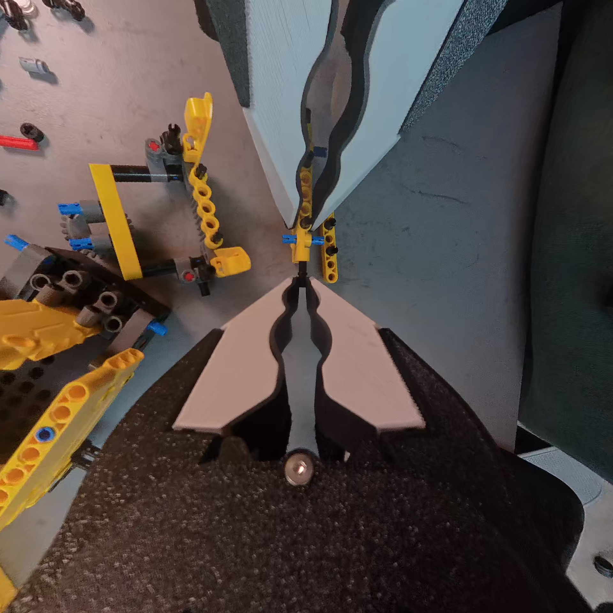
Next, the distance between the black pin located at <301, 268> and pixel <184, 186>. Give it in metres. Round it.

0.08 m

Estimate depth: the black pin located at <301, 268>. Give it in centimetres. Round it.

15 cm

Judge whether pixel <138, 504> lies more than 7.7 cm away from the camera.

Nope

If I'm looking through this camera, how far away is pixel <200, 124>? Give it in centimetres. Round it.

11 cm

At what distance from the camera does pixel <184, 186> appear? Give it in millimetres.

149 mm

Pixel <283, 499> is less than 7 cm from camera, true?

Yep

